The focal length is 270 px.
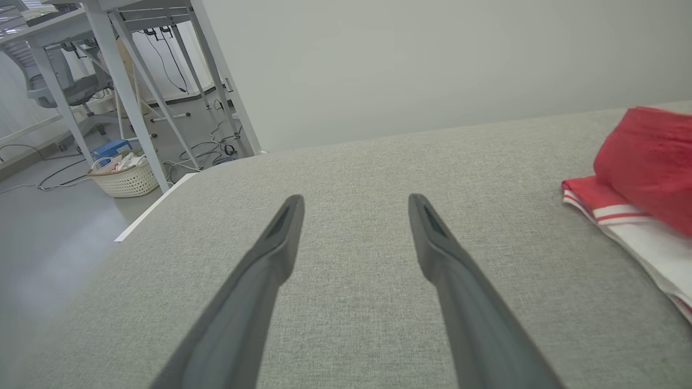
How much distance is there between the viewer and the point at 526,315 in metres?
0.175

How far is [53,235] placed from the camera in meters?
1.260

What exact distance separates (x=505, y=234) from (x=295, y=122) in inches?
23.86

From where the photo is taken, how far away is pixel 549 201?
246 mm

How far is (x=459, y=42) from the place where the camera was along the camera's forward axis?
54.6 cm

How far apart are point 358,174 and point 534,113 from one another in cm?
51.9

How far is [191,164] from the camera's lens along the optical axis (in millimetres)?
1486

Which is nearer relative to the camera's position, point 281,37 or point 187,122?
point 281,37

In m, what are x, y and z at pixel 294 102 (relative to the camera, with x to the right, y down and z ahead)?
(-0.132, -0.213, 0.686)

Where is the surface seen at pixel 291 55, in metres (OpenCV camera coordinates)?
(-0.128, -0.303, 0.616)

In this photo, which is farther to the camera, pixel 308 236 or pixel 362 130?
pixel 362 130

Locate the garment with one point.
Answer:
(643, 156)

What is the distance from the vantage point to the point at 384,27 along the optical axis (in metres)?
0.551

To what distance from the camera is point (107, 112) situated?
2323 millimetres

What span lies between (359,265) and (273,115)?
1.940 feet

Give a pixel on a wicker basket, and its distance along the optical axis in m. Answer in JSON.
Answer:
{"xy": [127, 178], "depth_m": 1.204}

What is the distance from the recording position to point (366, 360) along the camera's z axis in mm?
174

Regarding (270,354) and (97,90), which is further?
(97,90)

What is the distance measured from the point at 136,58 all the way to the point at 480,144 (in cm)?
144.3
